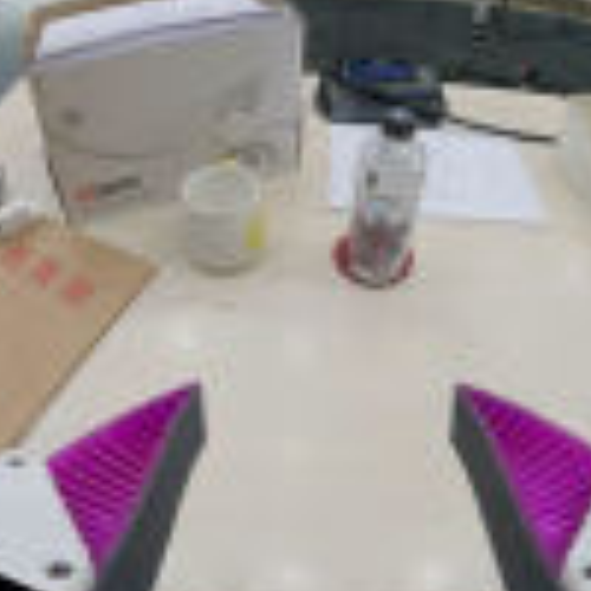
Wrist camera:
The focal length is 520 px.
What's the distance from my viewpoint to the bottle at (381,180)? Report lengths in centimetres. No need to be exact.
45 centimetres.
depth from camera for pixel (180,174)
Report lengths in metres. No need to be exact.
0.61 metres.
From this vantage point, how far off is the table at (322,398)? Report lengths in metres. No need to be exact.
0.47 metres.
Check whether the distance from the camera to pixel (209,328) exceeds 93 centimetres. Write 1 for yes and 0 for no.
0
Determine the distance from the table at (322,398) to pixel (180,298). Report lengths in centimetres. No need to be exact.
19 centimetres.
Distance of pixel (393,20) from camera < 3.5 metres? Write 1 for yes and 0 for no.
1
